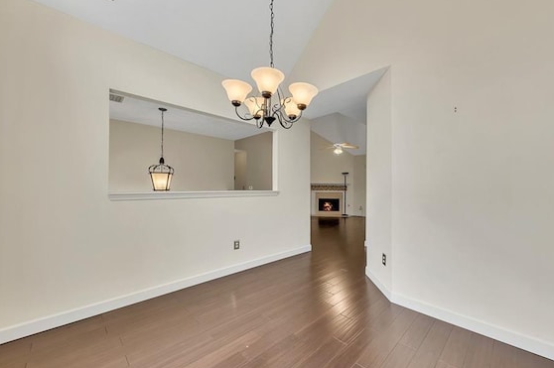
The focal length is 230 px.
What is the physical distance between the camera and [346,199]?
895 cm

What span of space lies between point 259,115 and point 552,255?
7.83ft

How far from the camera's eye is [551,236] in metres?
1.46

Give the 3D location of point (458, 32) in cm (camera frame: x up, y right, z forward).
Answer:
(131, 156, 181)

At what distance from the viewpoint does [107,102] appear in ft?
7.49

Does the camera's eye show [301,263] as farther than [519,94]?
Yes

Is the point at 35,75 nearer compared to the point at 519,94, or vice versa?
the point at 519,94

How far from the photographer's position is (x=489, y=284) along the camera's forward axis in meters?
1.72

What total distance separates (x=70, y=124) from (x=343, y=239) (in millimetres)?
4735

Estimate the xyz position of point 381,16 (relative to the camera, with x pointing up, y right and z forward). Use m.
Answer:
(1.79, 1.12, 2.29)

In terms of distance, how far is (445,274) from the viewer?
6.44ft

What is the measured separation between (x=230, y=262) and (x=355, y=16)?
3.45m

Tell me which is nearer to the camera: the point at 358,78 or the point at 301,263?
the point at 358,78

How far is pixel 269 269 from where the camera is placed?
10.9 ft

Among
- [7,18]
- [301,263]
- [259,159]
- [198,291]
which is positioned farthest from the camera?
[259,159]

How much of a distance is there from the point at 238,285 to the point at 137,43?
288 cm

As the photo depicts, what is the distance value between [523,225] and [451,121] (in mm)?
967

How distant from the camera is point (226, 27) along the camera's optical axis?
2616 mm

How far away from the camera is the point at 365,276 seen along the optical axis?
2.98 metres

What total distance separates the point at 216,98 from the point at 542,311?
12.1 ft

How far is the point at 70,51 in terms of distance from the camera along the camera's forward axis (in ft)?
6.88

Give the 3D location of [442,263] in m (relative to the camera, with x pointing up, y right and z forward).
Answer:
(-0.72, 1.51, 1.98)

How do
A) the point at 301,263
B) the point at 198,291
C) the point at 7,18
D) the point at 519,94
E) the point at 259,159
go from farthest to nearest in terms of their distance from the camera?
the point at 259,159
the point at 301,263
the point at 198,291
the point at 7,18
the point at 519,94
